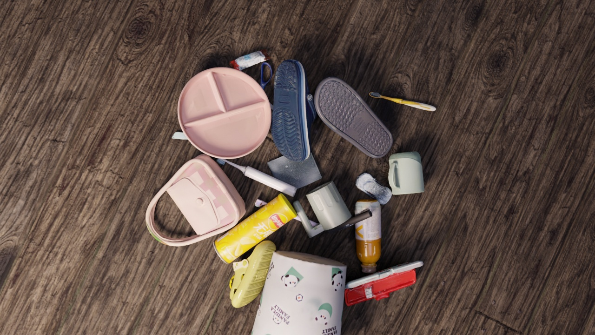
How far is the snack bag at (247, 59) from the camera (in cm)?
108.9
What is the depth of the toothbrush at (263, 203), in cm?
111.7
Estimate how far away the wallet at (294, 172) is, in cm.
111.7
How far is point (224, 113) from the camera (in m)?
1.037
